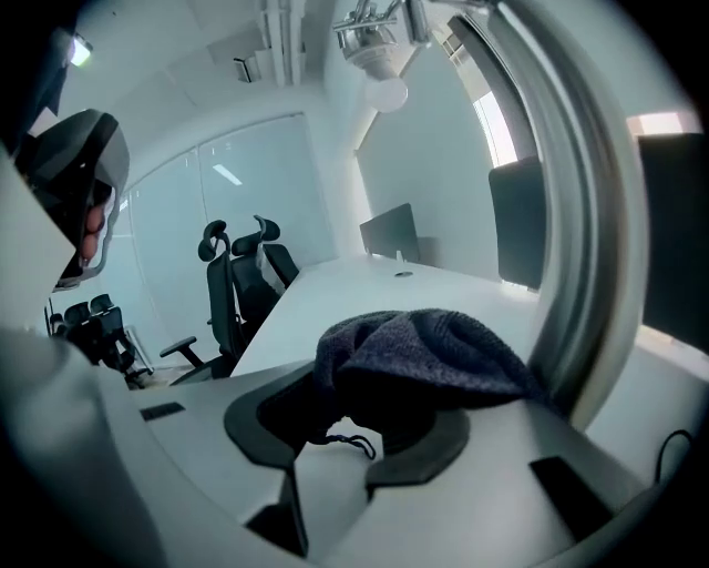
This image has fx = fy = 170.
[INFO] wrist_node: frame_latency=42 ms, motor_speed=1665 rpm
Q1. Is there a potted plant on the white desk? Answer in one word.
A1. No

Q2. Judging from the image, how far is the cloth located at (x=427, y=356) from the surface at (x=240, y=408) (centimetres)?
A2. 7.9

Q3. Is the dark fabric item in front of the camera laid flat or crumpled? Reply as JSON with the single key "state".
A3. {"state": "crumpled"}

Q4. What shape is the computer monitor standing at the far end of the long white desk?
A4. The monitor is rectangular.

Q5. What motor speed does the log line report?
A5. The log line reports a motor speed of 1665 rpm.

